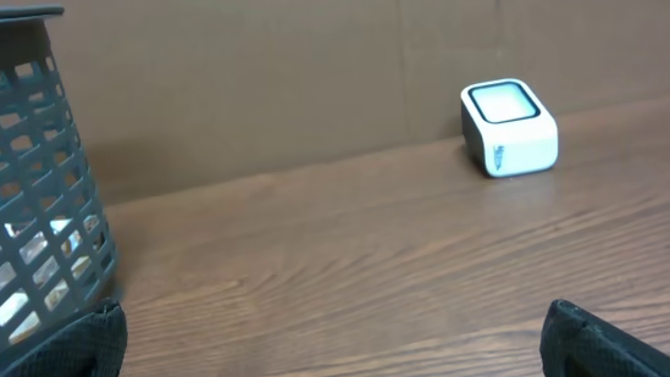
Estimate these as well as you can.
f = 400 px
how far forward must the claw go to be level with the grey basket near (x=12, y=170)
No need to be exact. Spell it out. eighteen centimetres
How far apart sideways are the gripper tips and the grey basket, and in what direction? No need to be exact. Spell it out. twenty-two centimetres to the left
